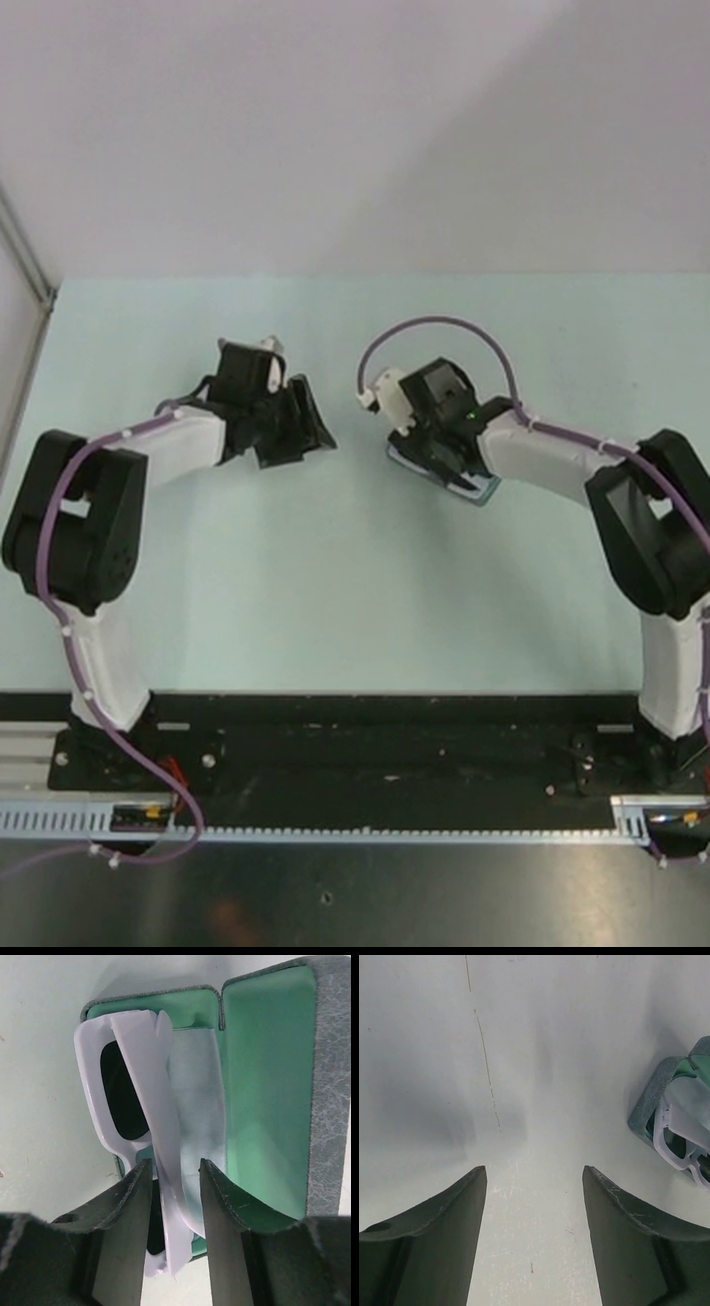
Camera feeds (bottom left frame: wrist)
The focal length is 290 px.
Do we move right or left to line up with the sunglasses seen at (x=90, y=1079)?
Left.
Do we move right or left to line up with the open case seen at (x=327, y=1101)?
Right.
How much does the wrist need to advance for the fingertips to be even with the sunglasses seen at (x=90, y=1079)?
Roughly 1.2 centimeters.
